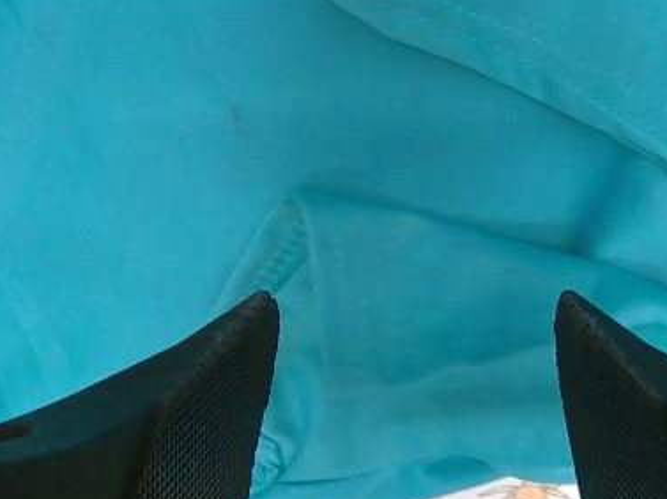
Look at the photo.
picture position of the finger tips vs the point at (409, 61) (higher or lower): Lower.
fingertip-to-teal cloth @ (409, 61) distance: 0.087 m.
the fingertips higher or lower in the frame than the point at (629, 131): Lower.
